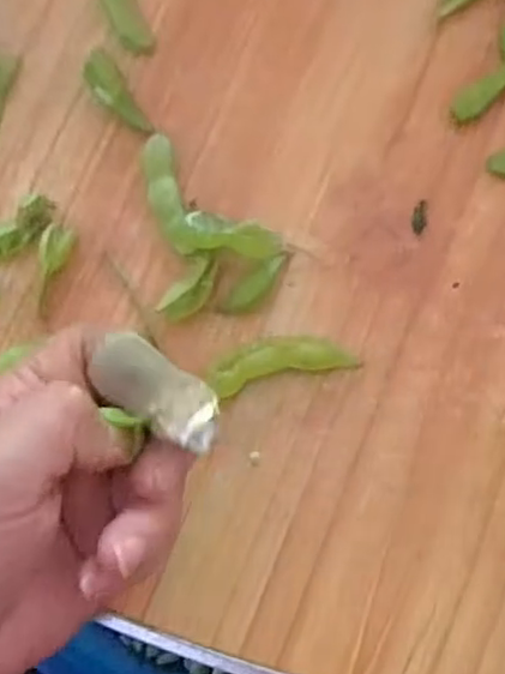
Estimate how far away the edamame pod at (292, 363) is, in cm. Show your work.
Endpoints: (209, 382), (342, 347)
Physical span ≈ 5.2 cm
Span in pixels = sqrt((342 - 209)^2 + (382 - 347)^2) = 138 px
Focal length ≈ 770 px
Depth = focal length * physical span / span in pixels = 770 * 5.2 / 138 = 29.0 cm
